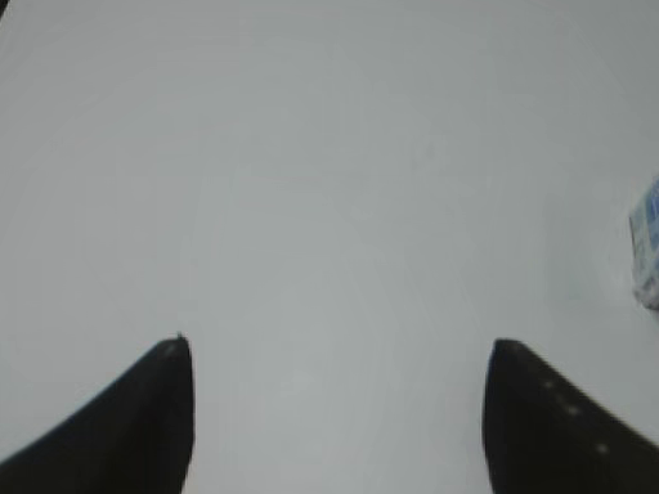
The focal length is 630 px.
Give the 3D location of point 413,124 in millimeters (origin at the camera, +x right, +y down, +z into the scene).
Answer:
(57, -84, 427)

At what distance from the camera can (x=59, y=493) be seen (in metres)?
0.07

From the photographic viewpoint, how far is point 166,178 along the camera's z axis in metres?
0.41

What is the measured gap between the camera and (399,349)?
351 mm

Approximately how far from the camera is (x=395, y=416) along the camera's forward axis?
33.3 cm

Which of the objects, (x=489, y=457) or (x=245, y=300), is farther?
(x=245, y=300)

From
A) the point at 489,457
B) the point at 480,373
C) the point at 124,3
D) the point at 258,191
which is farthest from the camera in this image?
the point at 124,3

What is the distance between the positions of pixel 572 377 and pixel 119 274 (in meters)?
0.26

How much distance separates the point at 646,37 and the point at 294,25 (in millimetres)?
260

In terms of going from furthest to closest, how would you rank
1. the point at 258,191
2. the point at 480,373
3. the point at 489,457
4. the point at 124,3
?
the point at 124,3
the point at 258,191
the point at 480,373
the point at 489,457

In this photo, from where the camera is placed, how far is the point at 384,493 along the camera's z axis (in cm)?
31.6

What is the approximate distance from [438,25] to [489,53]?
0.05 meters

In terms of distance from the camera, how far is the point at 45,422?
334 millimetres

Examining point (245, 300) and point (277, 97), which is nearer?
point (245, 300)

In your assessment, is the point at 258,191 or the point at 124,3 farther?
the point at 124,3

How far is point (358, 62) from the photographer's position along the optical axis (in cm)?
45.5

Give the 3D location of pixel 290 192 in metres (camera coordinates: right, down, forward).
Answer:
(-0.025, -0.035, 0.402)

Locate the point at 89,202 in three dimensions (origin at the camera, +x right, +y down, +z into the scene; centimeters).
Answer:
(-15.2, -2.8, 40.0)

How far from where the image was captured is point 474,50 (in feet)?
1.51

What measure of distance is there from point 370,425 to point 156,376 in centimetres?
24.6

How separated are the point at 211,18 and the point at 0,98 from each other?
16.2 cm

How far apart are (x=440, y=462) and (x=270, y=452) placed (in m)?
0.09

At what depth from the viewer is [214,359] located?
1.146 ft
